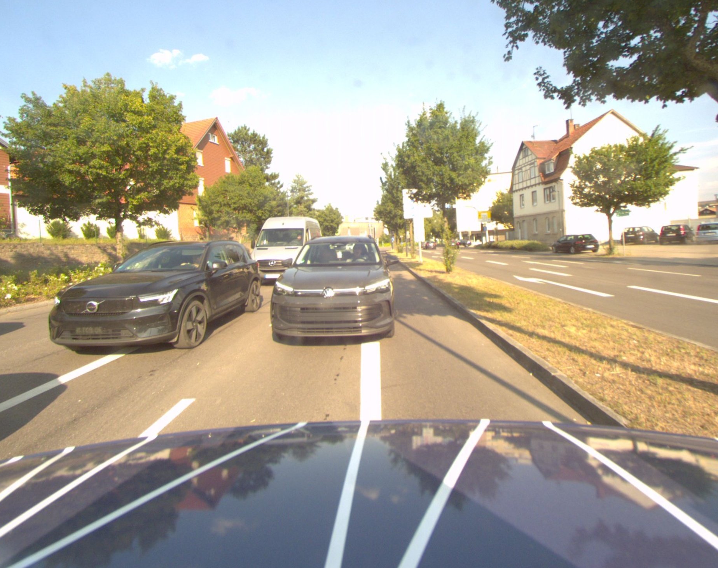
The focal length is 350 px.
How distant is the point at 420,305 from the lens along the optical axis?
8.83 metres

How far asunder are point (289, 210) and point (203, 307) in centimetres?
4054

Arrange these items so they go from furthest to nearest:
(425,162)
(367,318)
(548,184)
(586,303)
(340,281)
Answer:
(548,184) → (425,162) → (586,303) → (340,281) → (367,318)

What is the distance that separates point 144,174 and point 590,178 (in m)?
25.0

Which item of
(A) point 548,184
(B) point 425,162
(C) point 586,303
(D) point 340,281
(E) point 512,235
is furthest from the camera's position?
(E) point 512,235

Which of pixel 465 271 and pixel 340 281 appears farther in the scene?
pixel 465 271

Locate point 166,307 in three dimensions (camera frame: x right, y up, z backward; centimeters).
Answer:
(-262, -30, -498)

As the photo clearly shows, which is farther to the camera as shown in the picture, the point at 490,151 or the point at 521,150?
the point at 521,150

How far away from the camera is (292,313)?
478cm

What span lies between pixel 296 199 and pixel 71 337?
4751cm

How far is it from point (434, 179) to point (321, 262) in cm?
603

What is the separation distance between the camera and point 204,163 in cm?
3433

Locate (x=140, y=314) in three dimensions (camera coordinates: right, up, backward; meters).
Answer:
(-2.85, -0.37, -4.77)

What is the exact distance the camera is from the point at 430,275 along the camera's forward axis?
46.3ft

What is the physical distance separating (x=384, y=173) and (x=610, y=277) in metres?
14.5

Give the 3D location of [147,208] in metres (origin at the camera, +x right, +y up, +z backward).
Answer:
(-10.05, 3.64, -16.77)

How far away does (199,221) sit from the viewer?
34.1 metres

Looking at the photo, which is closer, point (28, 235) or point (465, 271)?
point (465, 271)

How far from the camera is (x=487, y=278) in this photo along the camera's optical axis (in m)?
13.5

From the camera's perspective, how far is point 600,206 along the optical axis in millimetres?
22127

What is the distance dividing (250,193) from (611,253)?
23.8 meters

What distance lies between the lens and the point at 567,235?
105 feet

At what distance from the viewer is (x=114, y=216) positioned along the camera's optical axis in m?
15.5
